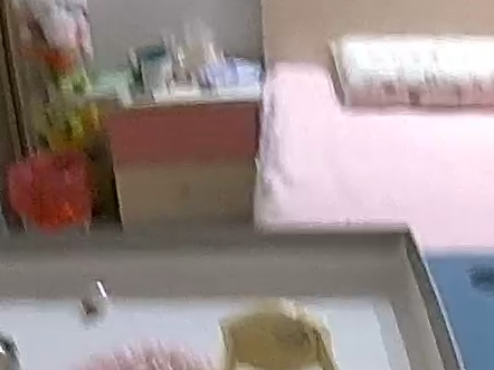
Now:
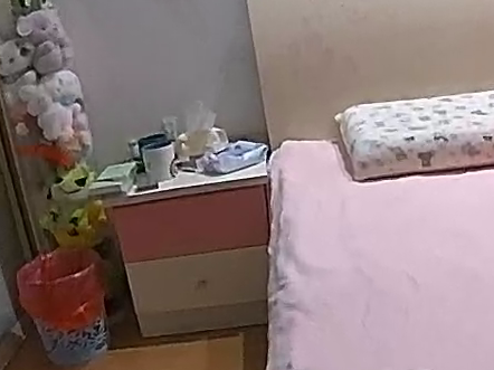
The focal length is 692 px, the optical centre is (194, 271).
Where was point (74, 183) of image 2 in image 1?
[71, 88]
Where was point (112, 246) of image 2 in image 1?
[103, 151]
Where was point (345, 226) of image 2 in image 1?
[332, 147]
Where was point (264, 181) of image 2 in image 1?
[256, 101]
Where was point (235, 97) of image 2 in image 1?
[235, 18]
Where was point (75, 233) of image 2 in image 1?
[68, 136]
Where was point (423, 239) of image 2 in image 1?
[404, 167]
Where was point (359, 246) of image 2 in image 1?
[343, 166]
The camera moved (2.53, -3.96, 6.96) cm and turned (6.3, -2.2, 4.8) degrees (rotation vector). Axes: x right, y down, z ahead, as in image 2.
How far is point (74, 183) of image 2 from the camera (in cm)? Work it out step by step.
Match in image 1: (71, 88)
Lens distortion: too large to triangulate
Estimated depth ~ 209.2 cm
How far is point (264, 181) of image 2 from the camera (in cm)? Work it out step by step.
Match in image 1: (256, 101)
Lens distortion: small
Without the rotation = (256, 101) rotated by (-6.3, 2.2, -4.8) degrees = (270, 174)
Parallax in y = 174 - 181 = -7 px, too small to triangulate
Estimated depth ~ 186.6 cm
